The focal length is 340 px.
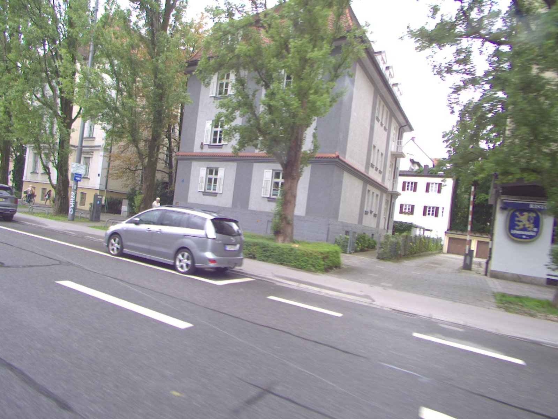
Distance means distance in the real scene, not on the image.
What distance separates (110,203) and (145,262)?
24.2 meters

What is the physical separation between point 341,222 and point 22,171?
41798 millimetres

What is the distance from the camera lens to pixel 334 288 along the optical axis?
908 cm

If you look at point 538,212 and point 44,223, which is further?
point 44,223

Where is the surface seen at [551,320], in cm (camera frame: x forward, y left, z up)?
(851, -645, -254)

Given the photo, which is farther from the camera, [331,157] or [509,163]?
[331,157]

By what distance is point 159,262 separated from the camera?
9681mm

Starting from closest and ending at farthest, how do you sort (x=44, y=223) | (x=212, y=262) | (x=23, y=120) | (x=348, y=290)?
(x=212, y=262) → (x=348, y=290) → (x=44, y=223) → (x=23, y=120)

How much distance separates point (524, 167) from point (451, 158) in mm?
2989

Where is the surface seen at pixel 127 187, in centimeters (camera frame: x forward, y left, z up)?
(2876, 1299, 184)

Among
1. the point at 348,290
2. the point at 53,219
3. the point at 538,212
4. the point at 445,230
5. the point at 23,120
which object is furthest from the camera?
the point at 445,230

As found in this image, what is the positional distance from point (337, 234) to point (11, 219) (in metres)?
17.5

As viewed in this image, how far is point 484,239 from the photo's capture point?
44069 mm

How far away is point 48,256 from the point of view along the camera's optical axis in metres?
8.33

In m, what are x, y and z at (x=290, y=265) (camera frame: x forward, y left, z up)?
(11.76, -0.37, -1.84)

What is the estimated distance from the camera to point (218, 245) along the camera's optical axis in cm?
845

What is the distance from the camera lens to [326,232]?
19968 mm

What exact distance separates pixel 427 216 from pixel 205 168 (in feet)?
119

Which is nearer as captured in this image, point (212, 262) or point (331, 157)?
point (212, 262)

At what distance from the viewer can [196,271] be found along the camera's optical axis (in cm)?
915

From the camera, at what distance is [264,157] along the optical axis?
2230 centimetres

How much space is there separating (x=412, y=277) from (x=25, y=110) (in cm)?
2431

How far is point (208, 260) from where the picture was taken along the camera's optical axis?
8.22 meters
